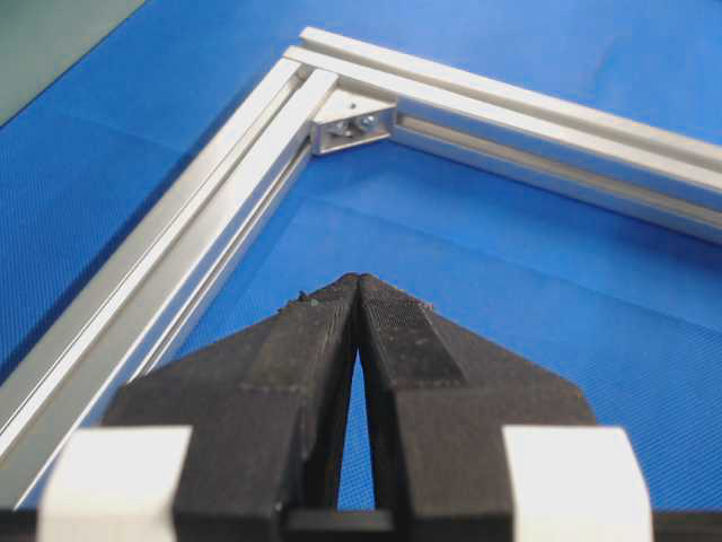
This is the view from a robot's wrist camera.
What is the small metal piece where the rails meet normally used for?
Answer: Joining rails at a corner.
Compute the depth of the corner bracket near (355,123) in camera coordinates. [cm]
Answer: 30.9 cm
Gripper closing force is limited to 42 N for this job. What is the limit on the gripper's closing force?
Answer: 42 N
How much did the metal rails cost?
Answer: The photo can't tell me that.
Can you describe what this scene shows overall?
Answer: A dark gripper with two fingers and white parts near its base points toward a bright blue textured surface. Silver metal rails meet at a corner on that surface, joined by a small metal bracket. No loose object is held clearly between the fingers.
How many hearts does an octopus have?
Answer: An octopus has three hearts.
